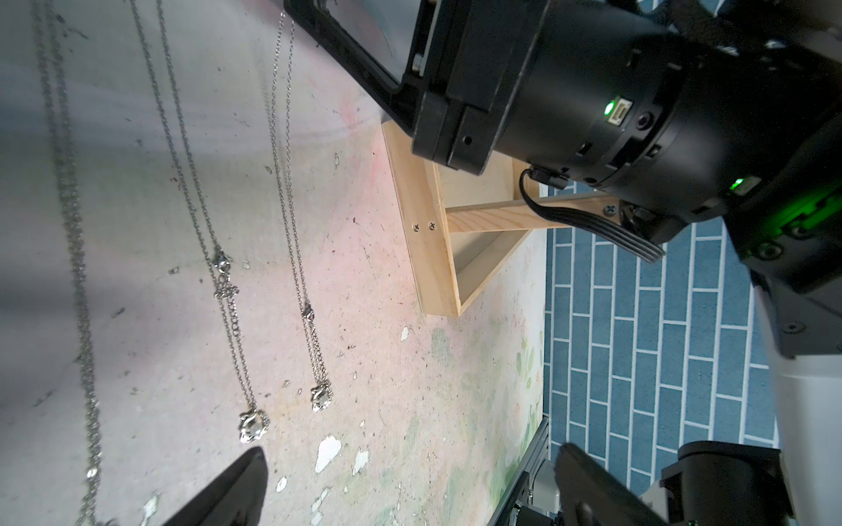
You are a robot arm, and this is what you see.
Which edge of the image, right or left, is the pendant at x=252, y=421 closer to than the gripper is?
Left.
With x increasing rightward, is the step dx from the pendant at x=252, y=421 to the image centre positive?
Yes.
